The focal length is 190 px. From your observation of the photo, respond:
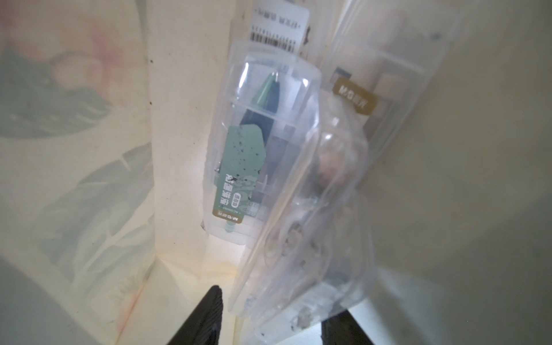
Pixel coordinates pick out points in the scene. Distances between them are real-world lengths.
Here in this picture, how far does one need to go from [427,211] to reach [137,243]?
0.693 ft

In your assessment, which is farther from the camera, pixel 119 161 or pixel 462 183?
pixel 119 161

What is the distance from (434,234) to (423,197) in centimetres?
1.6

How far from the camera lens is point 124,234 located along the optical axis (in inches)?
6.14

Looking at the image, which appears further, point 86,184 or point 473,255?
point 86,184

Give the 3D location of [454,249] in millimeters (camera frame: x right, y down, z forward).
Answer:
(79, 27, 81)

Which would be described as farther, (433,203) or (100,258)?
(100,258)

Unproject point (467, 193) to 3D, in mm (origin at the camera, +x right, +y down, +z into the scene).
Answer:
(80, 4, 77)

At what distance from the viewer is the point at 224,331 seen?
199 millimetres

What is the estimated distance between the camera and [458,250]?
8.0cm

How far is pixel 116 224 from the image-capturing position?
0.15 m

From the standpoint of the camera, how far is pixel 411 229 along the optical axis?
95mm

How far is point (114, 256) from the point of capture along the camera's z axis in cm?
15.4

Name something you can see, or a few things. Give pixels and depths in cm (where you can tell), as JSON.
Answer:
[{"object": "canvas bag", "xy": [89, 179], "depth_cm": 11.6}, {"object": "green-labelled case", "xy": [239, 167]}, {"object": "clear case", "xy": [305, 239]}]

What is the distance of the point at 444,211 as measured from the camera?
3.29 inches

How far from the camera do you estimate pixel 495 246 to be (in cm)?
7.1

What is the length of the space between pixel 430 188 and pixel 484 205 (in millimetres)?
17
